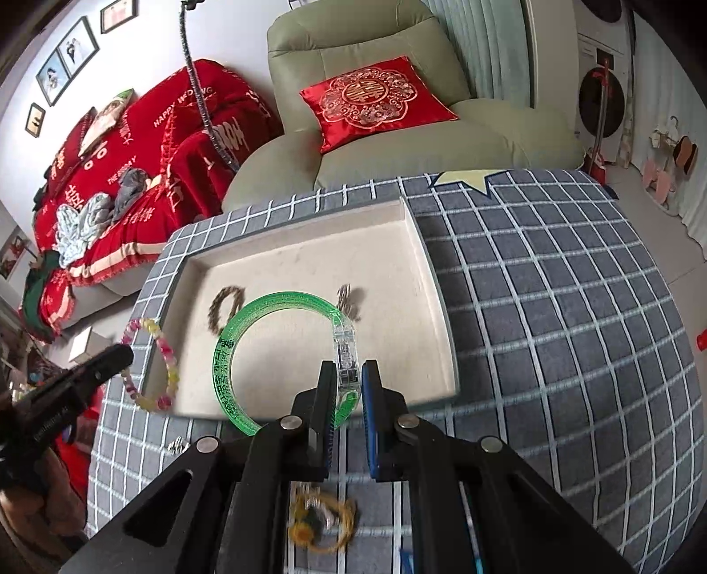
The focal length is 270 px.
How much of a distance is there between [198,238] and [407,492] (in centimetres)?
45.7

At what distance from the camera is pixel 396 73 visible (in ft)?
2.31

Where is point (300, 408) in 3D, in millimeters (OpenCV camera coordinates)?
(-18, 41, 86)

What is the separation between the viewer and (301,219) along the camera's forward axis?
302 millimetres

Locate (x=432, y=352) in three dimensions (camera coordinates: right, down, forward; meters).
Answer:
(0.063, 0.051, 0.206)

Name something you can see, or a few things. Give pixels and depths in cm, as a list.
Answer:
- red throw (132, 161): 108.3 cm
- counter (554, 309): 19.8 cm

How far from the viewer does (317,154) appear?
732mm

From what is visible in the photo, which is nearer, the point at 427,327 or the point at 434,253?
the point at 427,327

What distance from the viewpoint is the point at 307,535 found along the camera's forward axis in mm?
131

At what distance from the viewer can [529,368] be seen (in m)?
0.18

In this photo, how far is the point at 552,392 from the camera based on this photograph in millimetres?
159

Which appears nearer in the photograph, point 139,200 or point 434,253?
point 434,253

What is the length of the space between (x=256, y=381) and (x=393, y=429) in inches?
7.31

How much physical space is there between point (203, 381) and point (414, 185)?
0.35 metres

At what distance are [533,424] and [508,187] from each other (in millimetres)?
292

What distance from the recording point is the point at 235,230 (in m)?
0.39

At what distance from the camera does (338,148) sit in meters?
0.71

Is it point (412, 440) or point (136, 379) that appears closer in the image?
point (412, 440)
